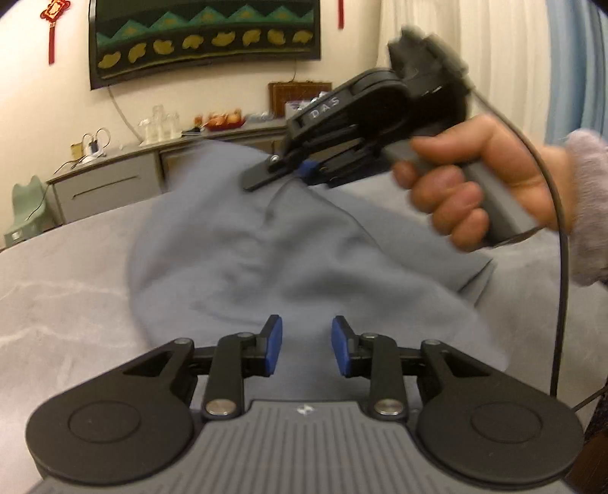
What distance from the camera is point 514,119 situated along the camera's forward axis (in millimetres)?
1222

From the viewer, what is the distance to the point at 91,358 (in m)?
0.193

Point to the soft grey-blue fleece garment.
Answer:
(266,243)

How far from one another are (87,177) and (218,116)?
0.786 m

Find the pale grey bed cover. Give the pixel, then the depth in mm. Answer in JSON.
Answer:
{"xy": [68, 289], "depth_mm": 269}

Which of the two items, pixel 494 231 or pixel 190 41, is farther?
pixel 190 41

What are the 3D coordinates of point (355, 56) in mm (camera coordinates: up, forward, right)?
(1450, 1659, 369)

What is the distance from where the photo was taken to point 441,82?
13.4 centimetres

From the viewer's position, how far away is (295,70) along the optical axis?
1.560 metres

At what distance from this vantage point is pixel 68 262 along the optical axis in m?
0.319

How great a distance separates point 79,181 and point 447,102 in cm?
157.0

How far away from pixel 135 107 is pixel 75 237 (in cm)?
134.1

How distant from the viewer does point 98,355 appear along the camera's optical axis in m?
0.198

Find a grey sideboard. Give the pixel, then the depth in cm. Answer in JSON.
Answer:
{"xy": [114, 182], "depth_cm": 115.7}

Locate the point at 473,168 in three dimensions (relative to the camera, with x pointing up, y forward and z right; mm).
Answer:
(54, 147, 106)

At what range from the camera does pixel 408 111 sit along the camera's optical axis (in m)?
0.154

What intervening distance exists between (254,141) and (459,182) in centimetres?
138.0

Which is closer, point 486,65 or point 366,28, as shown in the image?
point 486,65

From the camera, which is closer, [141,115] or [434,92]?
[434,92]

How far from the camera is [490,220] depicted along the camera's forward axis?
0.144 meters
